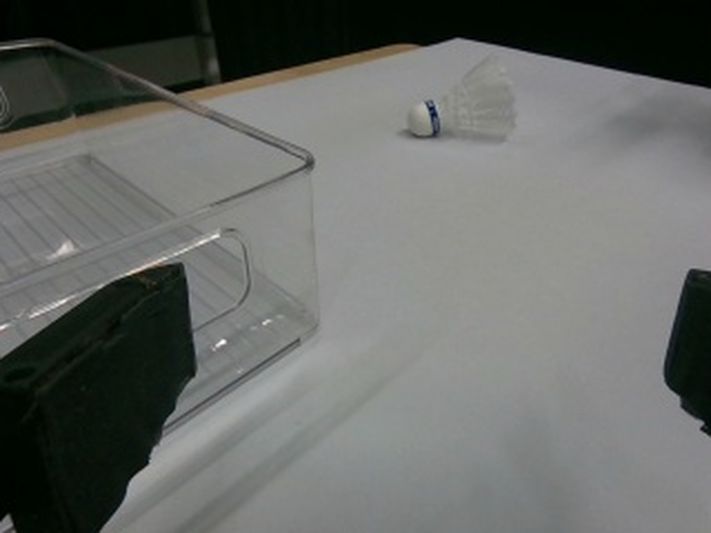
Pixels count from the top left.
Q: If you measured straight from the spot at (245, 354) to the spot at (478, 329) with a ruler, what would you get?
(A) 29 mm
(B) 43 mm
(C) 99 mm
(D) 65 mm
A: (C) 99 mm
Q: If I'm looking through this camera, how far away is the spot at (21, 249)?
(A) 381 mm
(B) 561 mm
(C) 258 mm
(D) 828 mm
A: (C) 258 mm
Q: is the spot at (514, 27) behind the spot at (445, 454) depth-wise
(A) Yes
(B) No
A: (A) Yes
